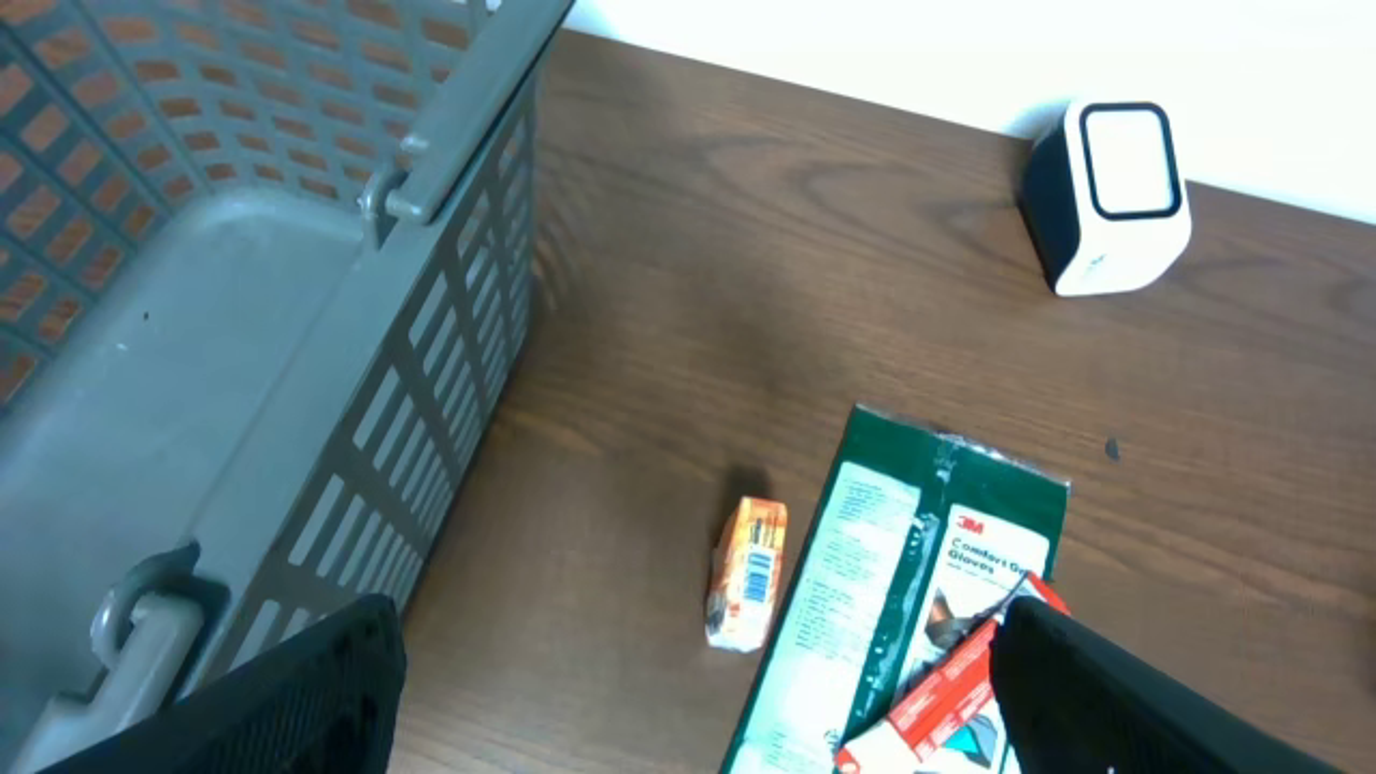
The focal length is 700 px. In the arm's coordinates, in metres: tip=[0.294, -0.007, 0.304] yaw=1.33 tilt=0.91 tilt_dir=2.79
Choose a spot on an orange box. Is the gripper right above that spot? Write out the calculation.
Orange box: at (747, 560)
Spot straight below the gripper: (607, 695)
Error right in the picture ≈ 0.068 m
Error up in the picture ≈ 0.064 m
Picture right, in the arm's axes = (cos(yaw), sin(yaw)) = (cos(1.33), sin(1.33)) = (0.238, 0.971)
Picture up, in the arm's axes = (-sin(yaw), cos(yaw)) = (-0.971, 0.238)
Move = error right * picture right + error up * picture up = 0.068 * (0.238, 0.971) + 0.064 * (-0.971, 0.238) = (-0.046, 0.081) m
Target = tip + move = (0.294, -0.007) + (-0.046, 0.081) = (0.248, 0.074) m
Length of the move = sqrt((-0.046)^2 + 0.081^2) = 0.093 m
Lined up (within 0.02 m)? 0.093 >= 0.02, so no
